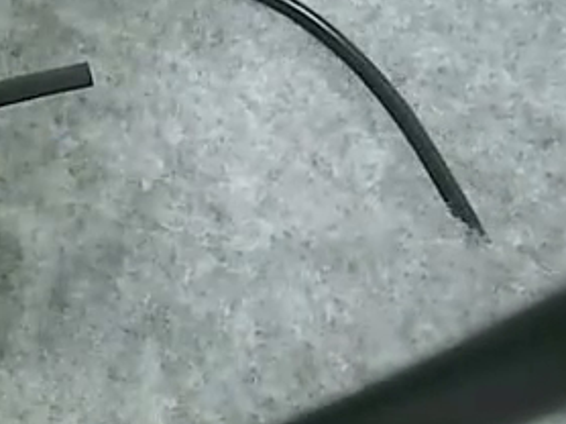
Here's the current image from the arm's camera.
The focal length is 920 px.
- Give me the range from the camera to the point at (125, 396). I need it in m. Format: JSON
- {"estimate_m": 0.202}
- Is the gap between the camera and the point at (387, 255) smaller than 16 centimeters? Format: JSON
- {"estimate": false}
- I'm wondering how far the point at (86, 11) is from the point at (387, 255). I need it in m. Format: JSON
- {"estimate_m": 0.099}
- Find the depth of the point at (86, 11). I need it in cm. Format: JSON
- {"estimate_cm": 24.1}
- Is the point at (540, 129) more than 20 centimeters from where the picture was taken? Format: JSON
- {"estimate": true}
